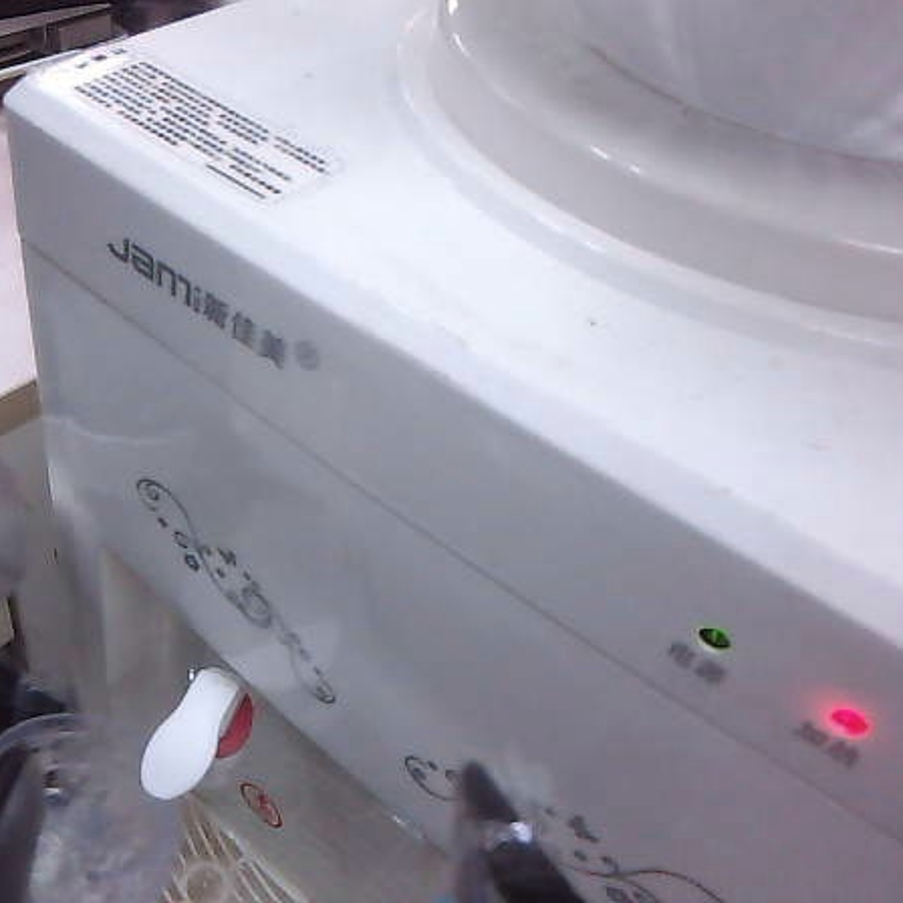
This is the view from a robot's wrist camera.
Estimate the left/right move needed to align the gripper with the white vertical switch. The lateral shift required before the jaws line up with the white vertical switch is 3.6 cm to the left.
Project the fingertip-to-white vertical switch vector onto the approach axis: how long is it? Projected onto the approach axis, the distance from the fingertips to the white vertical switch comes to 12.8 cm.
